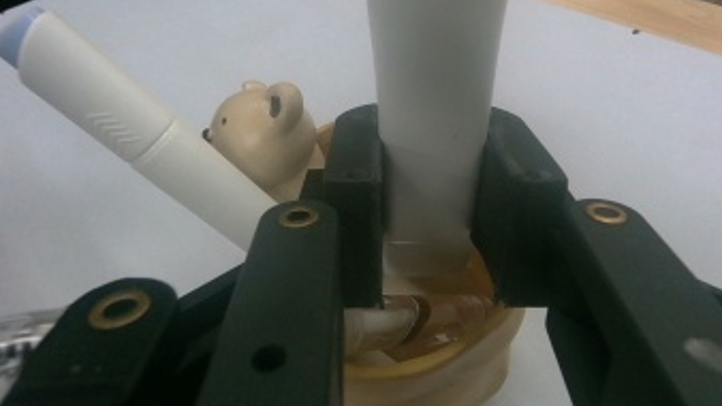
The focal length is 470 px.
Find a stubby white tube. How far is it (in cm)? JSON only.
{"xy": [67, 71], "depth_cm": 7.6}
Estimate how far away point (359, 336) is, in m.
0.085
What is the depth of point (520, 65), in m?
0.279
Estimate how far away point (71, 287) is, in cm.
19.2
